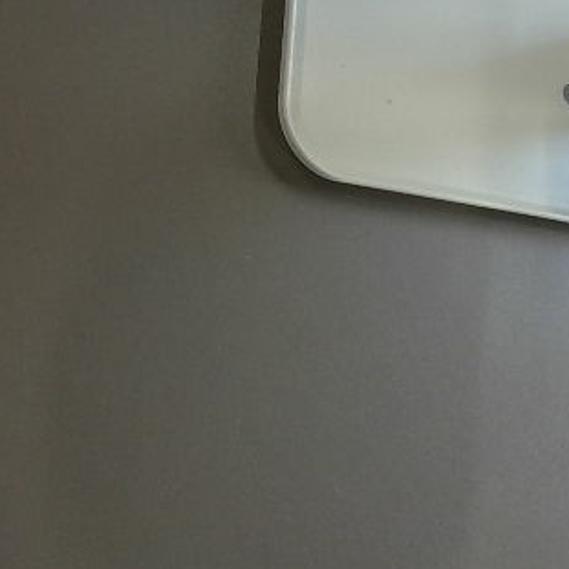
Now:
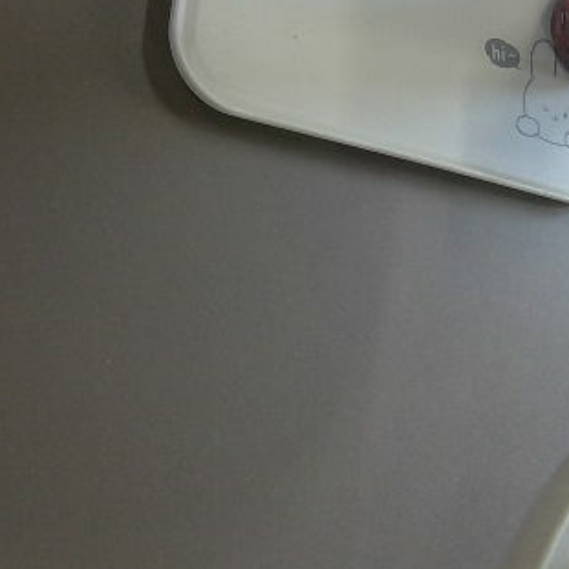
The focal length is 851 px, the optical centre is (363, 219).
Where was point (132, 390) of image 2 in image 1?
[261, 447]
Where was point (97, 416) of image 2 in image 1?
[232, 473]
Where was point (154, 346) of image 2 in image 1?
[279, 404]
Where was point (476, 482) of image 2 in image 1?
out of view
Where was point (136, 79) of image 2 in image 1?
[250, 154]
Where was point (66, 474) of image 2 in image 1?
[208, 529]
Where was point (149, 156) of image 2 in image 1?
[265, 226]
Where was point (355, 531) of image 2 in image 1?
[467, 568]
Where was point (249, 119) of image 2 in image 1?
[353, 184]
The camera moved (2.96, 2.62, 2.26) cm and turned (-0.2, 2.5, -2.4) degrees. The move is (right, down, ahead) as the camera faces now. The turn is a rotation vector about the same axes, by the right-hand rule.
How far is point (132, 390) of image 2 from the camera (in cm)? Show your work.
Same point in image 1: (261, 447)
Lens distortion: small
With the camera's turn undone = (261, 447) rotated by (0.2, -2.5, 2.4) degrees = (214, 440)
Parallax in x = 214 − 132 = 82 px
Pixels from centre = 214 − 363 = -149 px
Depth = (focal length × move right − pixels from centre × move ahead) / parallax = (851 × 2.96 − (-149) × 2.26) / 82 = (2518.96 − (-336.74)) / 82 = 2855.7 / 82 = 34.8 cm
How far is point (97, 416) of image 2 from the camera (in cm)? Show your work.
Same point in image 1: (232, 473)
Lens distortion: small
With the camera's turn undone = (232, 473) rotated by (0.2, -2.5, 2.4) degrees = (183, 465)
Parallax in x = 183 − 97 = 86 px
Pixels from centre = 183 − 363 = -180 px
Depth = (focal length × move right − pixels from centre × move ahead) / parallax = (851 × 2.96 − (-180) × 2.26) / 86 = (2518.96 − (-406.8)) / 86 = 2925.76 / 86 = 34.0 cm
